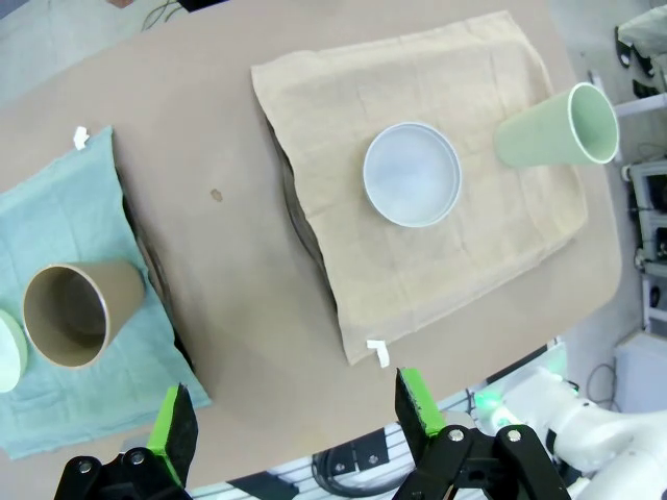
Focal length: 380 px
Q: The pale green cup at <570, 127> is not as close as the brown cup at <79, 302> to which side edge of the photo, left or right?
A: left
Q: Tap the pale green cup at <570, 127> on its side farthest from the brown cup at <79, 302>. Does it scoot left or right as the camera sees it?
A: left
